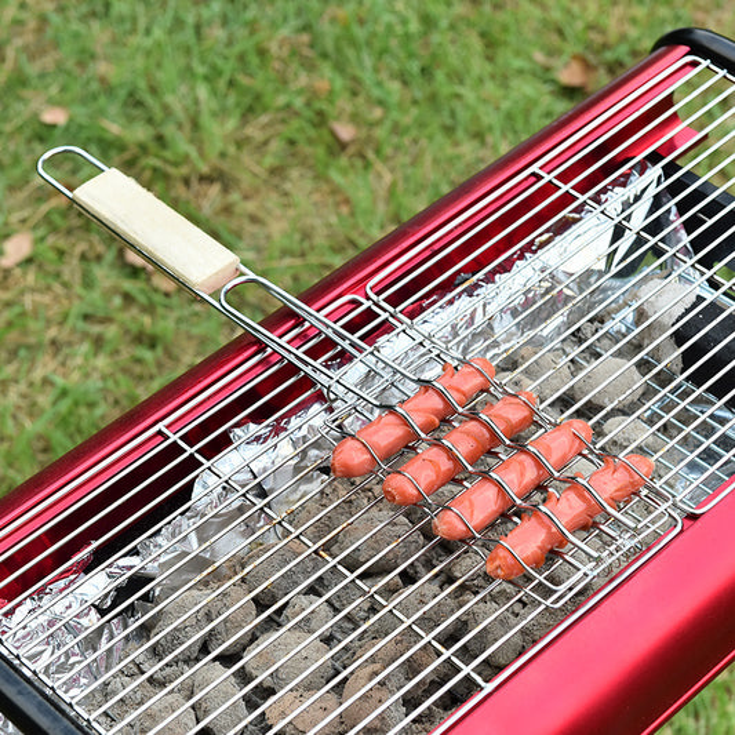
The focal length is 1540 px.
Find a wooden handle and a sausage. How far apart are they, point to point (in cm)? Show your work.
Wooden handle: at (157, 230), depth ≈ 102.5 cm
Sausage: at (567, 515), depth ≈ 94.2 cm
Gap across the image ≈ 31.8 cm
Depth gap = 102.5 − 94.2 = 8.3 cm
Straight-line distance = √(gap across the image² + depth gap²) = √(31.8² + 8.3²) = 32.9 cm
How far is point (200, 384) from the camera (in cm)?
102.7
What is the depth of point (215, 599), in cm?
101.2
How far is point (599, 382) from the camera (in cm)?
112.6
